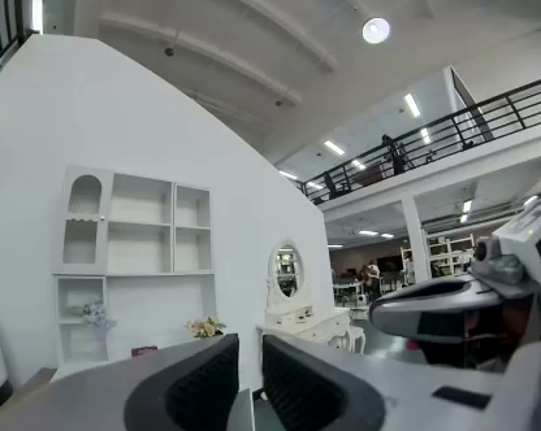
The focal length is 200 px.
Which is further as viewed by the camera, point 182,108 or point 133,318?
point 182,108

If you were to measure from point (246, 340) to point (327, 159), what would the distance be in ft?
19.426

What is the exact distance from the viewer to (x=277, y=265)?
2069 millimetres

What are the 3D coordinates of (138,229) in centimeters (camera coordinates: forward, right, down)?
(116.6, -89.7, 7.6)

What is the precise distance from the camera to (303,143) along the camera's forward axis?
5514mm

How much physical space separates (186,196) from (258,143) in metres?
5.524

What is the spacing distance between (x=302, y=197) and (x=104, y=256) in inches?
92.92

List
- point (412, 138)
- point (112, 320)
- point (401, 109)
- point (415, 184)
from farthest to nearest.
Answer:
point (401, 109) → point (412, 138) → point (415, 184) → point (112, 320)

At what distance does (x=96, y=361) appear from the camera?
66.3cm

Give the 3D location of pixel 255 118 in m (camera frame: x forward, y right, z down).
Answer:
(5.903, -0.425, -3.039)

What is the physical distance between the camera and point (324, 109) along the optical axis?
17.106 ft

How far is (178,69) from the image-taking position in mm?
3970

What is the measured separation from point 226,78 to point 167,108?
3.887 metres

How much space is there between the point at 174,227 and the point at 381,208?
14.443ft

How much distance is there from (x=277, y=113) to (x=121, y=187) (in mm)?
5930

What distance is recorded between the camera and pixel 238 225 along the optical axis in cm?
184.4

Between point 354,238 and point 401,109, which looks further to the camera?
point 354,238

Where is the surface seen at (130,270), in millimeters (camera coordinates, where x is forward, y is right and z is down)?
(1123, -964, 365)

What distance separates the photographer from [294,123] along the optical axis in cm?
580.4

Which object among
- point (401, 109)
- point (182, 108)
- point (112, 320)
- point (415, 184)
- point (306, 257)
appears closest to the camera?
point (112, 320)

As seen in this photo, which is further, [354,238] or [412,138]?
[354,238]

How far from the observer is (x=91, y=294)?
892 mm

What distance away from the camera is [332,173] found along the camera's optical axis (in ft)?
17.567
